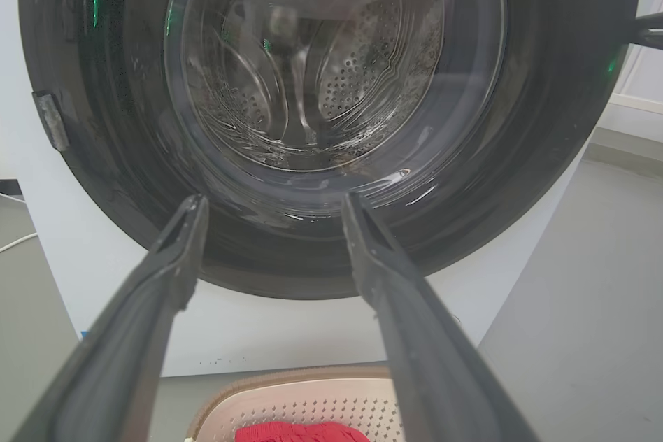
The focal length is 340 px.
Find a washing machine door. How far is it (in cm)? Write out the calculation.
Pixel: (116, 151)
Endpoints: (40, 120), (596, 120)
Size in the image = 596 - 40 = 556 px
Actual size ≈ 49.2 cm
Distance from the camera = focal length × actual size / size in the image = 340 × 49.2 / 556 = 30.1 cm
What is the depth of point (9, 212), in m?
0.927
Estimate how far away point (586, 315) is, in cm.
69.0
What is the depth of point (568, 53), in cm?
28.8
